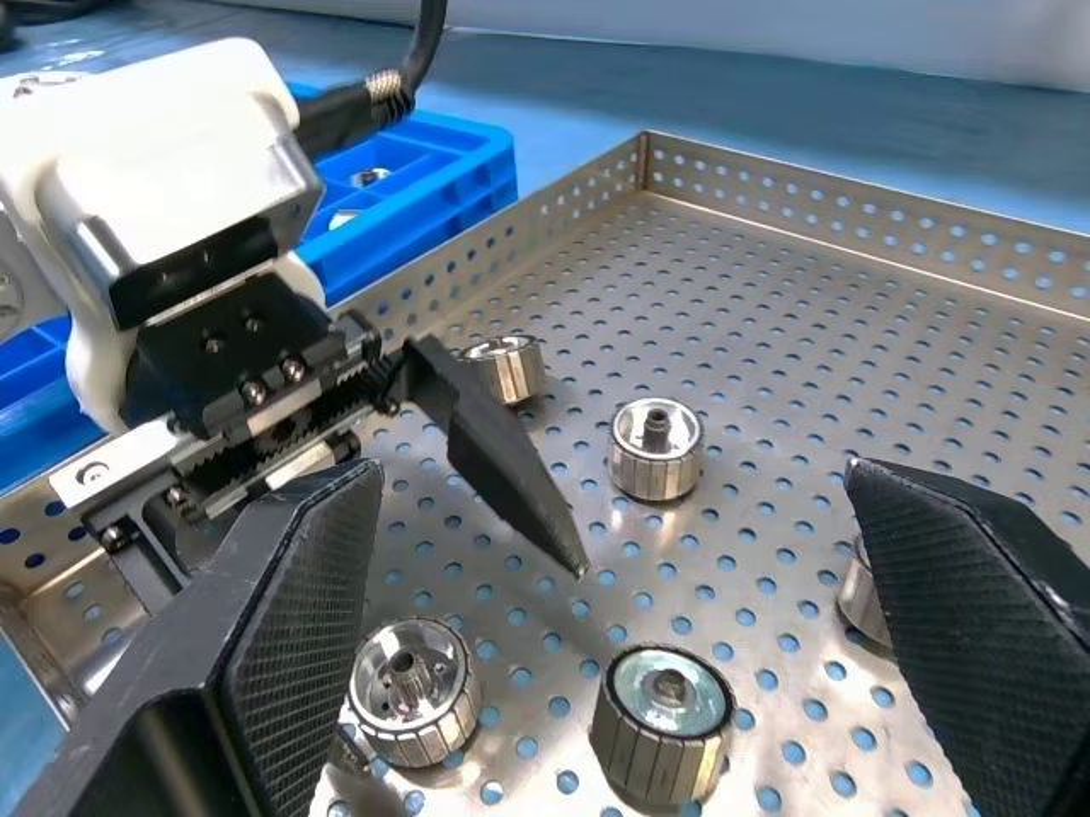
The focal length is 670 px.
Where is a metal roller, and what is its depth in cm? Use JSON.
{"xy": [659, 731], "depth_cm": 16.4}
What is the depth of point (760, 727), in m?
0.192
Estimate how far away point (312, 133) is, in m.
0.133
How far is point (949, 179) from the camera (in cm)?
41.9
